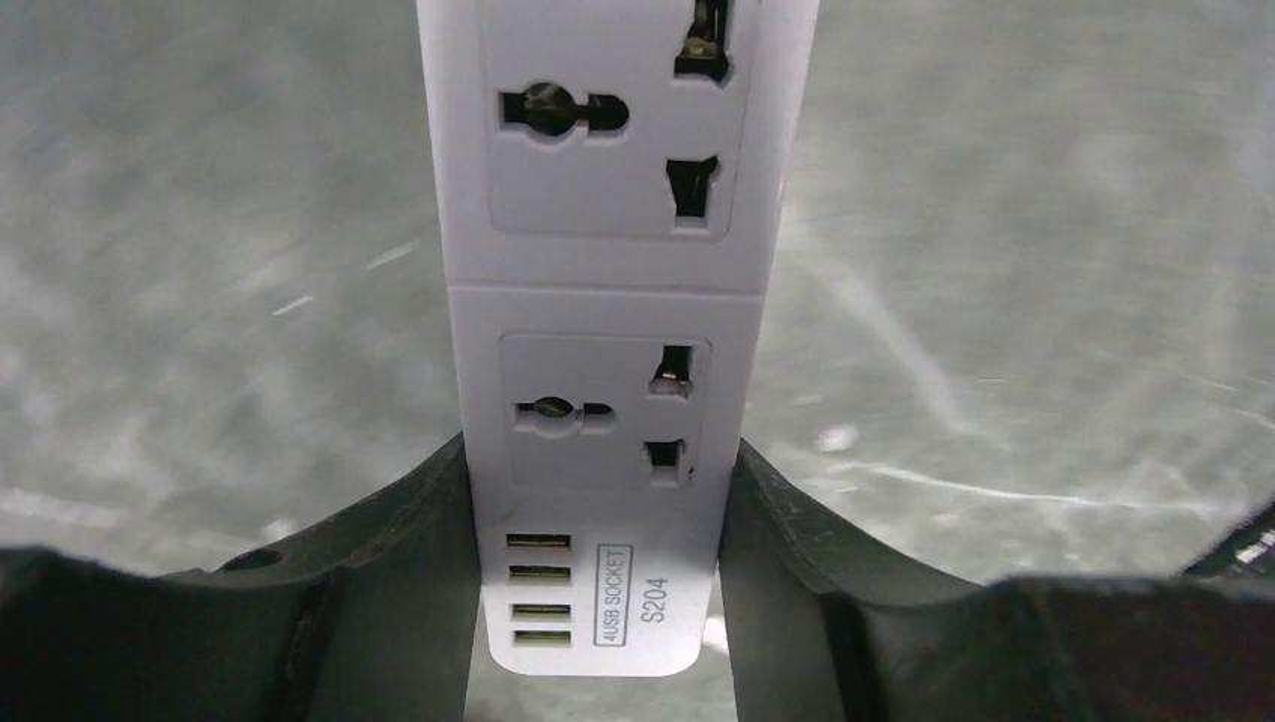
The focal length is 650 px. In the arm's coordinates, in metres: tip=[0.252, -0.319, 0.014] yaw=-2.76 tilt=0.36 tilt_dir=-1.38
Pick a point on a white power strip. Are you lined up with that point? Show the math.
White power strip: pixel (612, 106)
Where the gripper would land: (609, 441)
Offset right in the image ≈ 0.001 m
Offset up in the image ≈ 0.077 m
Image right, in the arm's axes = (cos(yaw), sin(yaw)) = (cos(-2.76), sin(-2.76)) = (-0.928, -0.372)
Image up, in the arm's axes = (-sin(yaw), cos(yaw)) = (0.372, -0.928)
Move = offset right × image right + offset up × image up = 0.001 × (-0.928, -0.372) + 0.077 × (0.372, -0.928) = (0.028, -0.072) m
New position = tip + move = (0.252, -0.319) + (0.028, -0.072) = (0.280, -0.391) m
Length of the move = √(0.028² + (-0.072)²) = 0.077 m
Lined up (within 0.02 m)? 0.077 ≥ 0.02, so no
